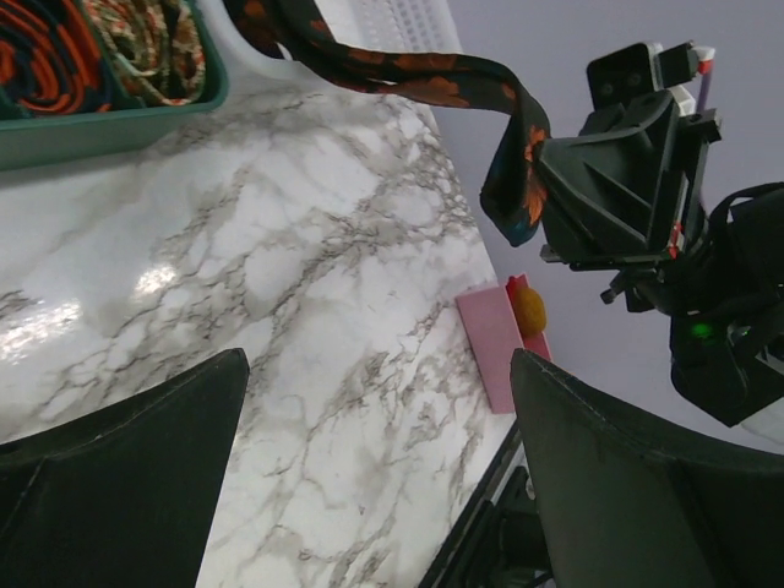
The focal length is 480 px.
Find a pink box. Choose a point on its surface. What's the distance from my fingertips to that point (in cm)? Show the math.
Where the fingertips would meet: pixel (374, 360), depth ≈ 14.9 cm
Pink box: pixel (485, 309), depth ≈ 60.0 cm
Ahead = object depth - fingertip depth = 60.0 - 14.9 = 45.1 cm
Right of the fingertips ≈ 11.9 cm
Down from the fingertips ≈ -0.7 cm
Distance = sqrt(ahead^2 + right^2 + down^2) = sqrt(45.1^2 + 11.9^2 + (-0.7)^2) = 46.6 cm
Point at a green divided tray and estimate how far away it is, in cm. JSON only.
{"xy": [53, 140], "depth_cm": 24.6}
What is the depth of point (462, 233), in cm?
67.8
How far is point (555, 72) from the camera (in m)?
0.62
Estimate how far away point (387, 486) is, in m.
0.46
